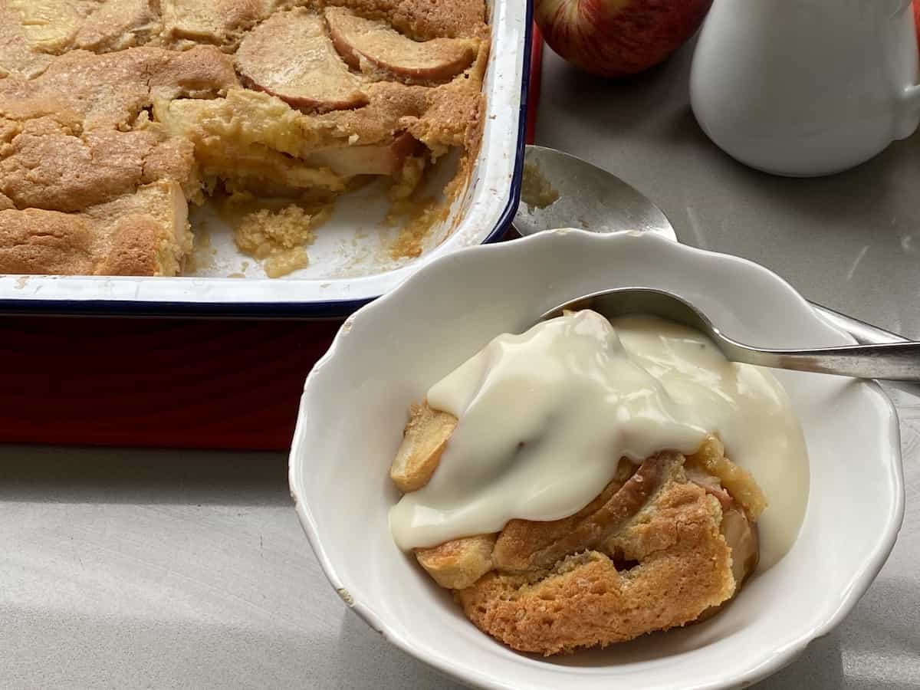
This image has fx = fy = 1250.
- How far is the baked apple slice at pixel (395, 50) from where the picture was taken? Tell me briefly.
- 43.3 centimeters.
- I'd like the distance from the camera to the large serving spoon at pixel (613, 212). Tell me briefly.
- It's about 40.3 centimeters away.
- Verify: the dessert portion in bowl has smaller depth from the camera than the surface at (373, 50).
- yes
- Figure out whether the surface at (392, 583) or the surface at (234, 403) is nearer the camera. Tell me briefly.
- Closer: the surface at (392, 583)
